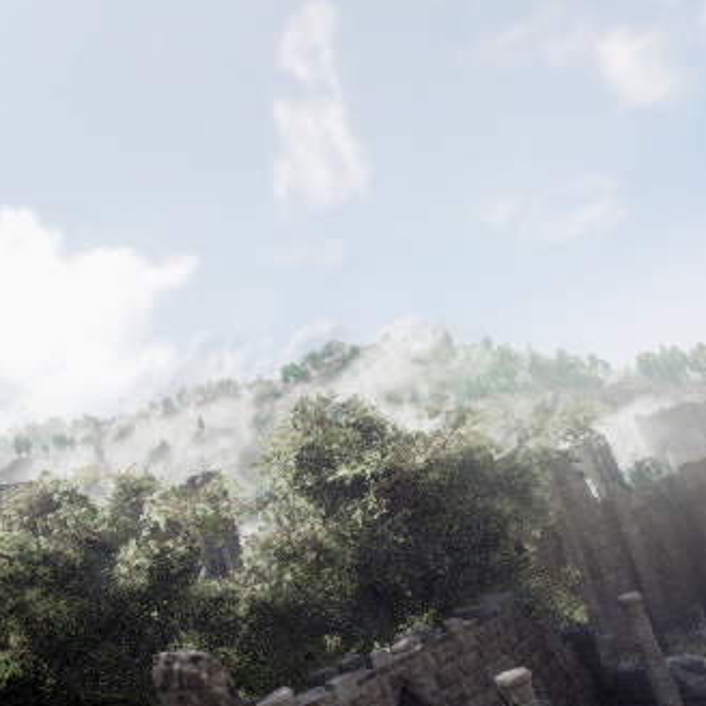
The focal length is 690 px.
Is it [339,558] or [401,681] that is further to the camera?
[339,558]

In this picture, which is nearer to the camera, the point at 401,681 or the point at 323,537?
the point at 401,681

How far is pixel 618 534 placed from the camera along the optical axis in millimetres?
46007

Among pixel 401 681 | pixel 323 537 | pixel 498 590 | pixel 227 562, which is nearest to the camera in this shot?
pixel 401 681

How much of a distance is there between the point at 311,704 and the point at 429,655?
396 centimetres

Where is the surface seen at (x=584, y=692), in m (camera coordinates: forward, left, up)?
(20.16, -6.27, -9.31)

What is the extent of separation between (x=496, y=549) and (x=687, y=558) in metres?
33.2

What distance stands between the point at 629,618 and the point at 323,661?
7.80m

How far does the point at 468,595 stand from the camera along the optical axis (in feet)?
67.9

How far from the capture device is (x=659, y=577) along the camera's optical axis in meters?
46.1

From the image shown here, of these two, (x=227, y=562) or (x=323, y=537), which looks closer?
(x=323, y=537)

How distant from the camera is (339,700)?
1268 centimetres

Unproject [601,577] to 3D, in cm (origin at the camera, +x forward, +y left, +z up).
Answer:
(4434, -1497, -1369)

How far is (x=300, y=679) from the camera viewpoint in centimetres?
1809

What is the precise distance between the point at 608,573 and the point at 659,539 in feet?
16.8

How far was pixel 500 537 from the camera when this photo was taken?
20.9 metres

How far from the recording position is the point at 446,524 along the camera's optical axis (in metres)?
18.8

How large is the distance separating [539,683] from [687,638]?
3025cm

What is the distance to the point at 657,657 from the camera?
59.1 ft

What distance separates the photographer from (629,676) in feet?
68.3

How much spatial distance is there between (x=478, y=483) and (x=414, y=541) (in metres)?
2.47

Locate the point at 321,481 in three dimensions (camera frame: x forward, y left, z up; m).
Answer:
(20.54, 1.01, -3.75)

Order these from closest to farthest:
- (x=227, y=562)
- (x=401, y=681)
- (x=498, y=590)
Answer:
(x=401, y=681)
(x=498, y=590)
(x=227, y=562)
